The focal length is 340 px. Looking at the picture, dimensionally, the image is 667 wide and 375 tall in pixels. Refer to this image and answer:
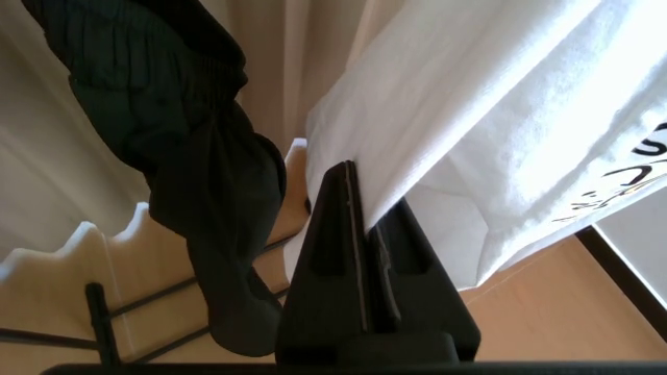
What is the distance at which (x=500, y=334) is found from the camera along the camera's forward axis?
3.858ft

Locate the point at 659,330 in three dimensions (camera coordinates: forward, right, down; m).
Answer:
(1.246, 1.215, 0.522)

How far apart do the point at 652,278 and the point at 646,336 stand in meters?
0.22

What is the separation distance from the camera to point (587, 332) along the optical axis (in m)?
1.22

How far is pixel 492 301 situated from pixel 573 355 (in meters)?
0.32

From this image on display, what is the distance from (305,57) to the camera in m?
0.97

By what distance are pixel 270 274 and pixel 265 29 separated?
751mm

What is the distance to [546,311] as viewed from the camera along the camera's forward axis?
1.24m

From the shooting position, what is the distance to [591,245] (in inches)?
54.24

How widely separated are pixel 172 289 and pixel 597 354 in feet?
4.84

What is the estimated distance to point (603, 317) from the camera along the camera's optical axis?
1.26m

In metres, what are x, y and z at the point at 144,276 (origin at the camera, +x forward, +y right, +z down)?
(1.063, -0.589, 0.275)

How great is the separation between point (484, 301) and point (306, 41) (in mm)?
1073

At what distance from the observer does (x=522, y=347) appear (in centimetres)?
116.2

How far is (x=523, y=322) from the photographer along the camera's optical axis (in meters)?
1.21

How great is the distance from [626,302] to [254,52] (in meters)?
1.61

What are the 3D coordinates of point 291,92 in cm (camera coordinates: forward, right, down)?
(107.7, -12.5, -31.0)

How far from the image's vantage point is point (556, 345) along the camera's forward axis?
118.2 cm
